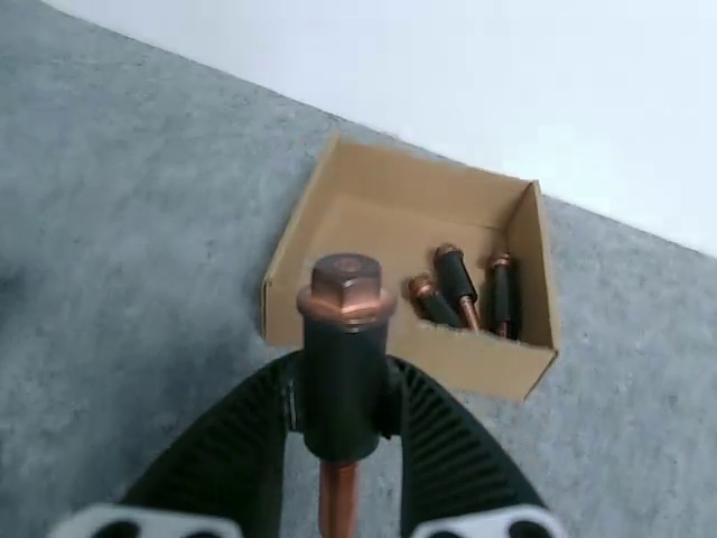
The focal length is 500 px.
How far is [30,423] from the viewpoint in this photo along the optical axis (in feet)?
0.77

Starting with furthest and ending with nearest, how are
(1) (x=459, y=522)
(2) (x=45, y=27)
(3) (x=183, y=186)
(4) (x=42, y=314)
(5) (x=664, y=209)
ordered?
(2) (x=45, y=27) > (5) (x=664, y=209) > (3) (x=183, y=186) > (4) (x=42, y=314) > (1) (x=459, y=522)

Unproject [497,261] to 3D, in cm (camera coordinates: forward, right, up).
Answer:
(33.8, 8.5, 0.5)

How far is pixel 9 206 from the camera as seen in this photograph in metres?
0.33

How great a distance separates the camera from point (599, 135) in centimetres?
39.4

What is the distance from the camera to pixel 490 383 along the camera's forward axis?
0.896ft

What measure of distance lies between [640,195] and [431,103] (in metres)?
0.19

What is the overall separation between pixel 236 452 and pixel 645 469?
0.831 feet

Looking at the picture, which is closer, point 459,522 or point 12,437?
point 459,522

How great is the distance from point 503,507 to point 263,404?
4.9 cm

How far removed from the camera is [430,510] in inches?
3.12

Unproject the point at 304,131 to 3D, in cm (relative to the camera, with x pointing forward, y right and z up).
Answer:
(45.1, -6.0, 12.3)

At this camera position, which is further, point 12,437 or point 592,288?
point 592,288

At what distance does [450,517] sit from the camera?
0.08 m

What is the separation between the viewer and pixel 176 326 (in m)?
0.28

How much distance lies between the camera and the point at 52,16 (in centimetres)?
54.3

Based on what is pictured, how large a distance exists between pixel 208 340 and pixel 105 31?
43.1 cm

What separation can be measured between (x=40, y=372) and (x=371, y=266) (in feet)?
0.75

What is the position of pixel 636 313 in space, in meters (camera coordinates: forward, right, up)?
(0.347, 0.182, -0.030)

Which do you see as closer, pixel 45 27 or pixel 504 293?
pixel 504 293

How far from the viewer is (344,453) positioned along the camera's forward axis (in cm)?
11.0

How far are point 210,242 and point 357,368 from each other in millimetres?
255

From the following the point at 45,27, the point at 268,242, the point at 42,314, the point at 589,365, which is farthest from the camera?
the point at 45,27
